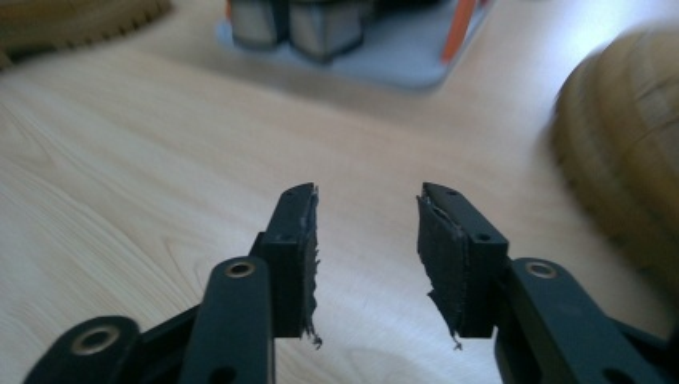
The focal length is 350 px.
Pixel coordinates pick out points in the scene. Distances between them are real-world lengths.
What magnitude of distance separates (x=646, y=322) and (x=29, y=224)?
35.4 cm

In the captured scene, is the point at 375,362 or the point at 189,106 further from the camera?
the point at 189,106

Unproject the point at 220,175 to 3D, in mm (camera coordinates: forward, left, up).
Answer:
(240, 81, 12)

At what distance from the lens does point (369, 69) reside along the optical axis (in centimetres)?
28.0

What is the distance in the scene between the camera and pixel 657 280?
16.5 cm

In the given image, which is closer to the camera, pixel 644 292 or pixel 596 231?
pixel 644 292

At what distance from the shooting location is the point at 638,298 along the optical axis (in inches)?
6.35

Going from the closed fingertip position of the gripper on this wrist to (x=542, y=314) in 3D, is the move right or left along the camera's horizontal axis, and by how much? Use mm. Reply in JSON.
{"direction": "right", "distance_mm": 24}

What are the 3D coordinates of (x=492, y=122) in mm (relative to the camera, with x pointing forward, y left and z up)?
(243, -108, 49)

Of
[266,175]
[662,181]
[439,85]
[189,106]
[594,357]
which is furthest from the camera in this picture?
[189,106]

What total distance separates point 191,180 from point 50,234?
0.09 meters

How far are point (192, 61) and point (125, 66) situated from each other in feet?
0.24

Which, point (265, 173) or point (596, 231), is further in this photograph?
point (265, 173)

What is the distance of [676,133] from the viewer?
0.465ft

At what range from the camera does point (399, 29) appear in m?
0.32

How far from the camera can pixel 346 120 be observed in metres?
0.26

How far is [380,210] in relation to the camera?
0.21 metres

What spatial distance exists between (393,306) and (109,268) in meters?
0.17

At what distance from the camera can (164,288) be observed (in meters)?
0.19

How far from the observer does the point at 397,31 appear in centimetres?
31.5

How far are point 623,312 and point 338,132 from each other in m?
0.19

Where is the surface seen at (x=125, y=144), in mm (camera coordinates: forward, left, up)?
(271, 167, 37)

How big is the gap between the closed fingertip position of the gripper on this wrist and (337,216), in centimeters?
9.6

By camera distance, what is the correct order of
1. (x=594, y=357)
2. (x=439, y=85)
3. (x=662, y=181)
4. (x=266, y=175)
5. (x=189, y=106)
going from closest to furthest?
(x=594, y=357), (x=662, y=181), (x=266, y=175), (x=439, y=85), (x=189, y=106)

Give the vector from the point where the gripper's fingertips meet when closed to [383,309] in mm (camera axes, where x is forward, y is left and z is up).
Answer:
(58, -13, -49)

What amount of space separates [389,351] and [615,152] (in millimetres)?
146

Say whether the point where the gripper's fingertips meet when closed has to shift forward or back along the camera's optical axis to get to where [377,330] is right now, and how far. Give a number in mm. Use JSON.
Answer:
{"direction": "forward", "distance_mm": 53}
